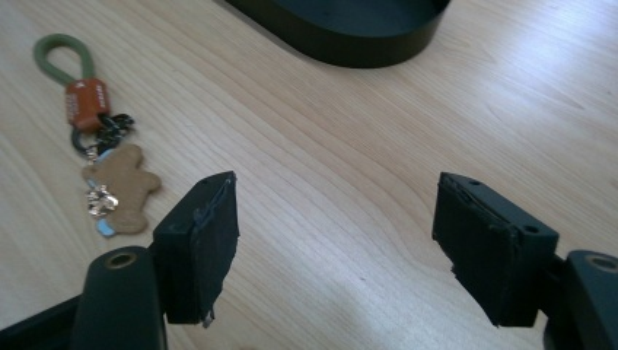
The estimated depth of pixel (158,96) from the camera is 22.2 centimeters.
Of pixel (481,263) and pixel (245,134), nearest the camera position is pixel (481,263).
The camera sees pixel (145,142) at a depth of 20.4 centimeters.
The camera sees pixel (378,139) at a depth of 21.5 centimeters.
The distance between the lens and pixel (280,54) is 24.8 centimeters.
In camera coordinates, pixel (451,113) has a depth of 23.0 centimeters.
